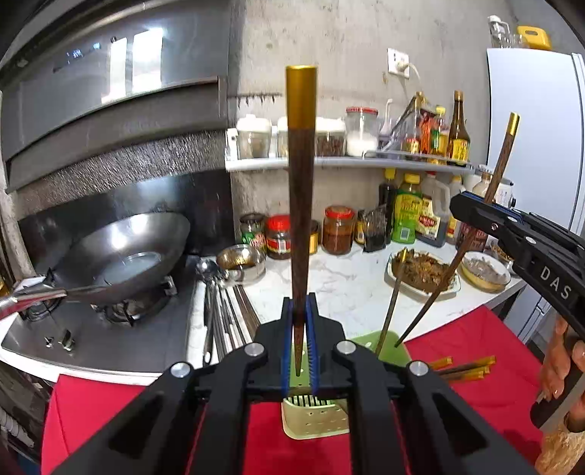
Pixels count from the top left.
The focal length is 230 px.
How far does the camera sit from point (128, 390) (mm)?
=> It's 260 millimeters away.
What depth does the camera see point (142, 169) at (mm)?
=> Close to 532 millimeters.
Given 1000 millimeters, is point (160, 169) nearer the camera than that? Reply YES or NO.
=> YES
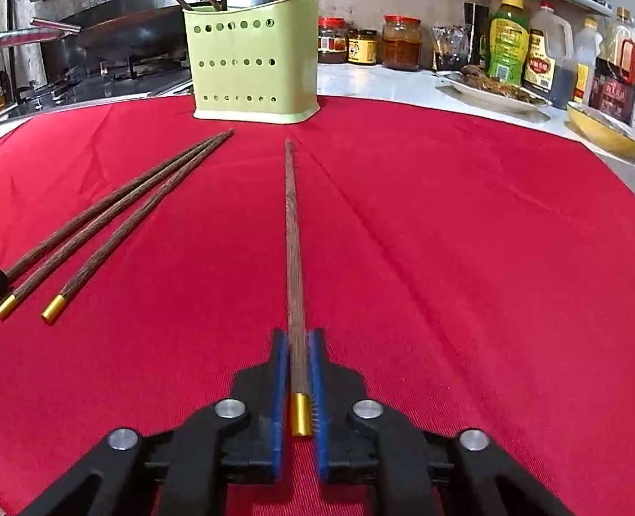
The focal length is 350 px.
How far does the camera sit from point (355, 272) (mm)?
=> It's 172 millimeters away.
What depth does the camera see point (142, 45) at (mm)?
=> Close to 538 millimeters.
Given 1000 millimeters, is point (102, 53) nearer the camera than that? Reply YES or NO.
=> YES
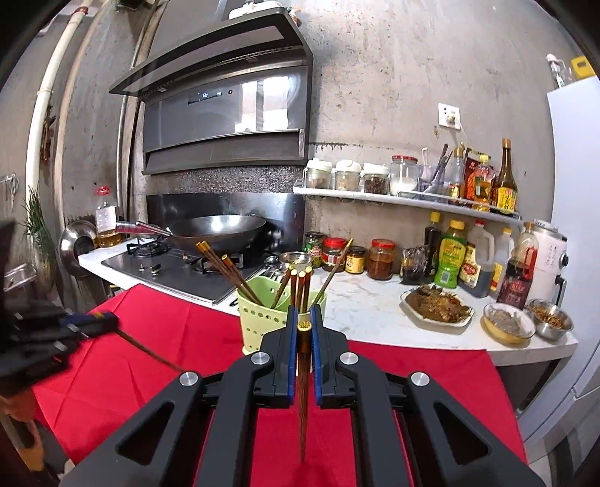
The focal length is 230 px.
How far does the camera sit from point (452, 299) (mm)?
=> It's 567 millimeters away.
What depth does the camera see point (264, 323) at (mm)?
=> Close to 358 millimeters.
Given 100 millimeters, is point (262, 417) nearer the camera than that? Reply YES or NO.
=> NO
